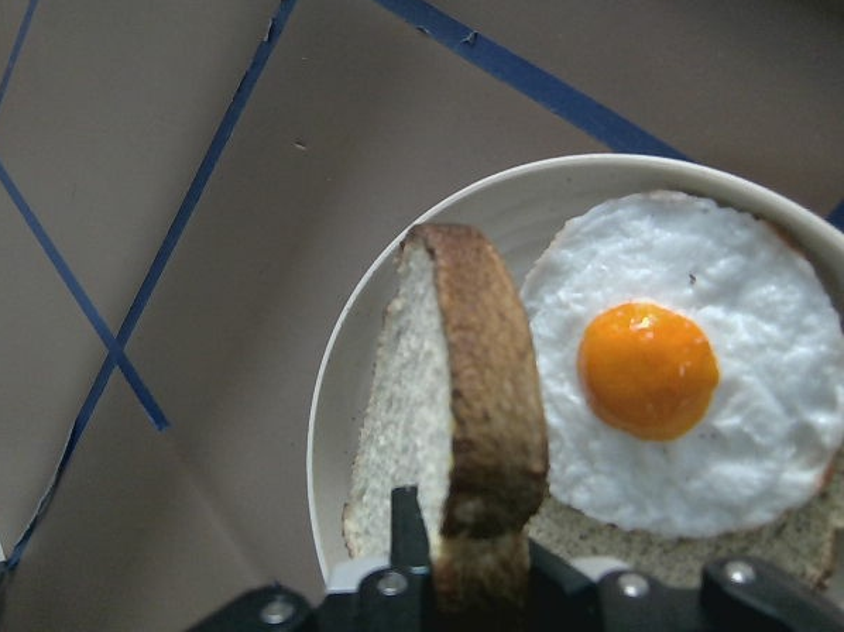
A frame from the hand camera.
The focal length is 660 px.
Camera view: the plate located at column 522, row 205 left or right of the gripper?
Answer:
right
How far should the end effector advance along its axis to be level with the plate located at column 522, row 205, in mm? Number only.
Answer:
60
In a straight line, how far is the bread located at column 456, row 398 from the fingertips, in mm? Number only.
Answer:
63
